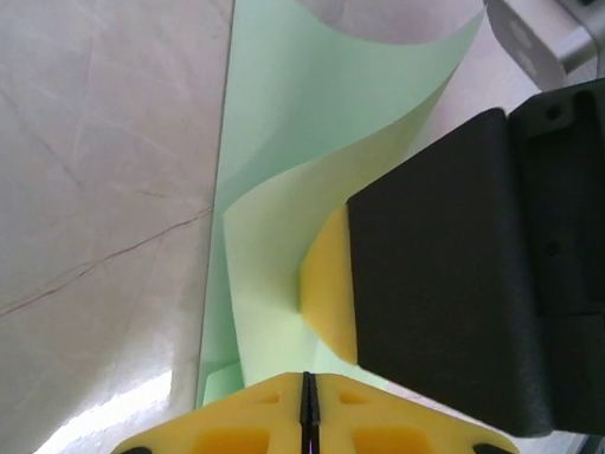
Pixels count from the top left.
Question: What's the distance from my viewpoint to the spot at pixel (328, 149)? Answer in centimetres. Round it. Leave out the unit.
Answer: 14

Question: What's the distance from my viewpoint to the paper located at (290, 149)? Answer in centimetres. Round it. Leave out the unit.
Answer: 13

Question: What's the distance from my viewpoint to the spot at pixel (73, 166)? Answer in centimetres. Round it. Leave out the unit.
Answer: 9

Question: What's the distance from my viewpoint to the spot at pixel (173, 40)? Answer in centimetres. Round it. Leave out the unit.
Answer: 10

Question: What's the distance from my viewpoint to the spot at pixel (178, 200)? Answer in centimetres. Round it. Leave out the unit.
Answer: 11

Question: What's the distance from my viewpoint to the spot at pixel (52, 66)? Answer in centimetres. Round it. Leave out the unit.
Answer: 9

